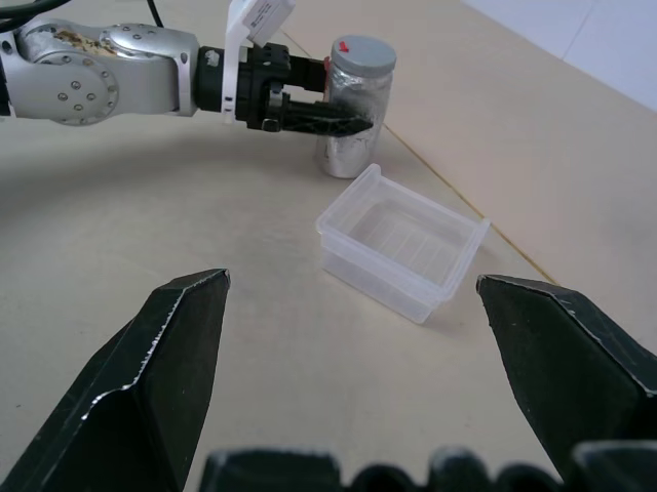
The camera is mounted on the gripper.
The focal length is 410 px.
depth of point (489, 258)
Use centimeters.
33.0 centimeters
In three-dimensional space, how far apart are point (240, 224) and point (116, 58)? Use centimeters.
14.2 centimeters
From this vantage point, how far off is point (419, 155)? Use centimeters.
41.6 centimeters
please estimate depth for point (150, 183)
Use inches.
13.1 inches
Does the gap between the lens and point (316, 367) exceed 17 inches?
no
